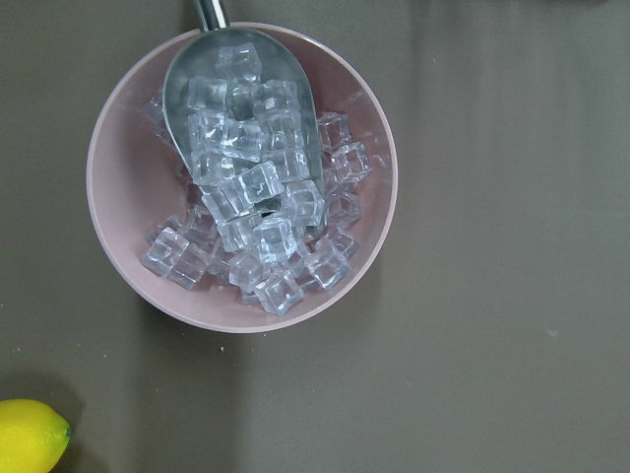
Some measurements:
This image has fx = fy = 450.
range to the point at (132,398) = 38.1 cm
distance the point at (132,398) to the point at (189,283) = 13.1 cm
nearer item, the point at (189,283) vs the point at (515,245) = The point at (189,283)
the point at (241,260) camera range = 30.5 cm
